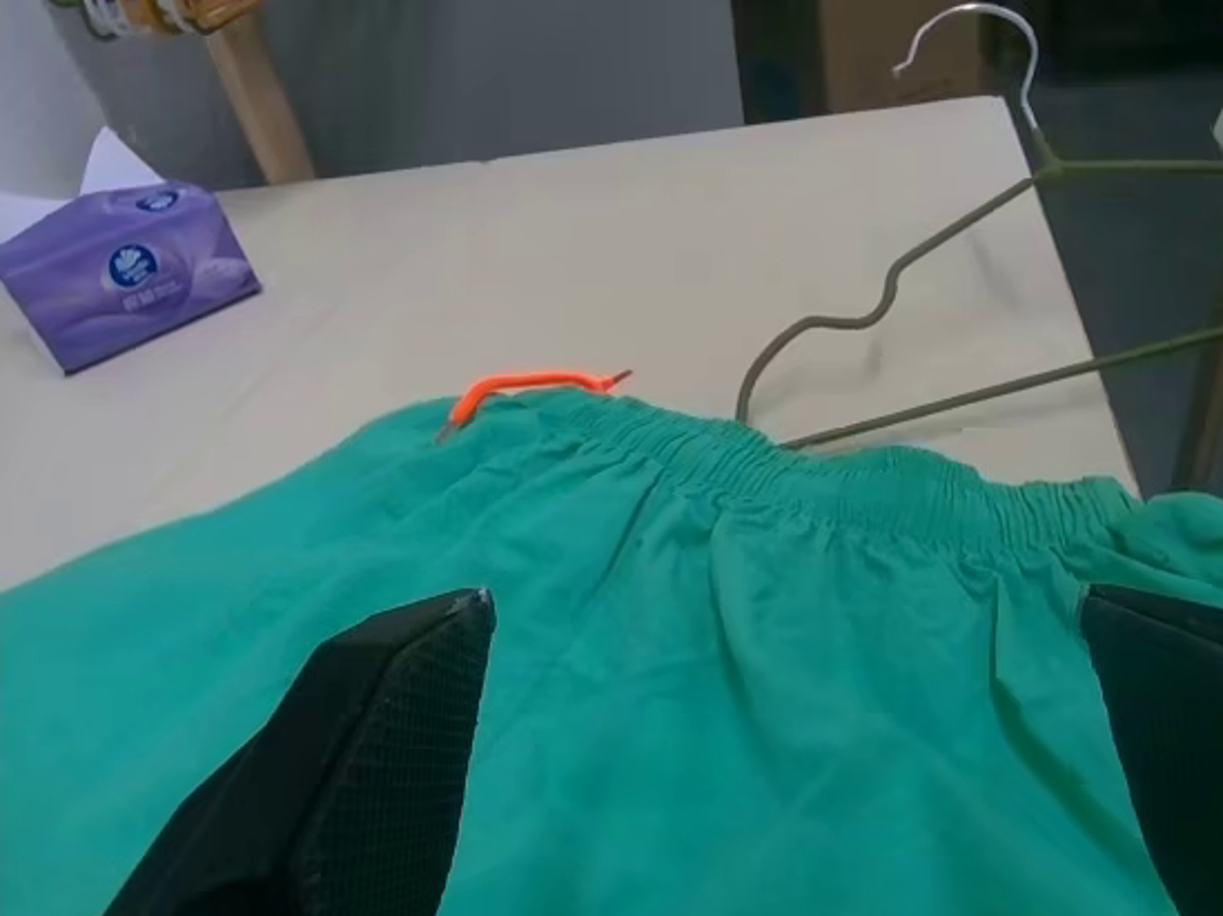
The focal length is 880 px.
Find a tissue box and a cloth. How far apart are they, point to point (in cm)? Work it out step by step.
Tissue box: at (116, 268), depth: about 48.2 cm
Cloth: at (798, 814), depth: about 17.2 cm
Difference across the image: about 40.4 cm
Depth difference = 48.2 - 17.2 = 31.0 cm
Total distance = sqrt(difference across the image^2 + depth difference^2) = sqrt(40.4^2 + 31.0^2) = 50.9 cm
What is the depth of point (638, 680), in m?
0.207
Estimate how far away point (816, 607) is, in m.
0.216
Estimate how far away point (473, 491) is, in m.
0.277
